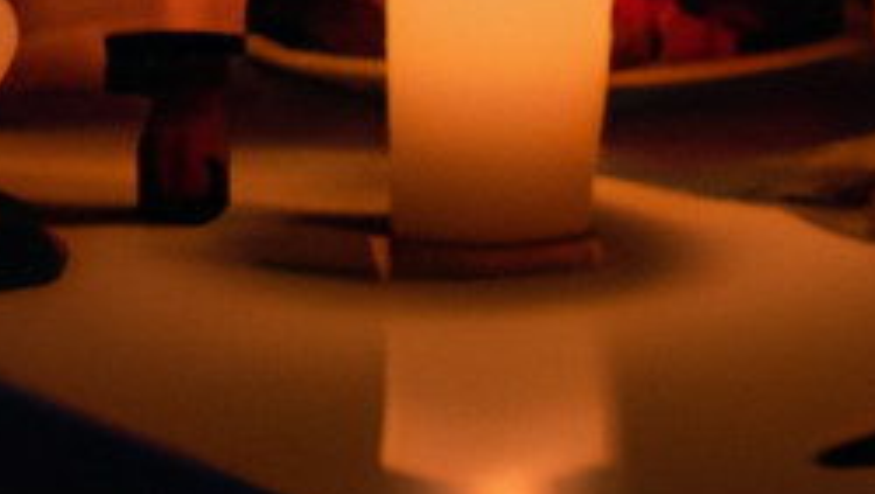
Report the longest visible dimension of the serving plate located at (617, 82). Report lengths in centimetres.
Around 23.7 cm long.
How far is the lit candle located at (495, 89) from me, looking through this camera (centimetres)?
That's 118.8 cm.
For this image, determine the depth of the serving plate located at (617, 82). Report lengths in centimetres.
The camera is 130.2 cm from the serving plate located at (617, 82).
